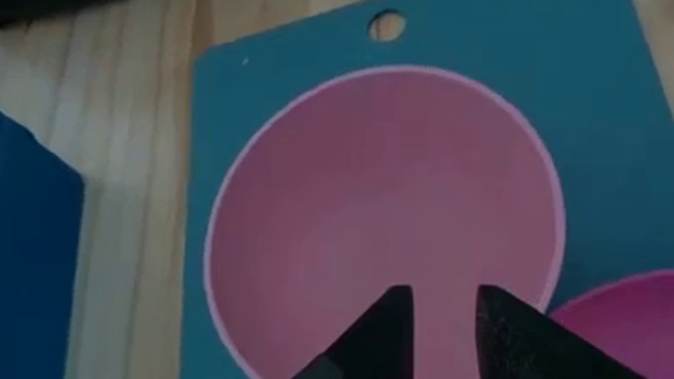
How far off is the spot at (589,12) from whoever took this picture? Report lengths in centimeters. 31.0 centimeters
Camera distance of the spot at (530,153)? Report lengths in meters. 0.215 meters
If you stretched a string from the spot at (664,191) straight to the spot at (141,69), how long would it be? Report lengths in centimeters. 36.6 centimeters
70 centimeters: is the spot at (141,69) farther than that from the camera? No
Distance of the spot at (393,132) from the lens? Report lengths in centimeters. 27.4 centimeters
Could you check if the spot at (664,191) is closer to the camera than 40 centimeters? Yes
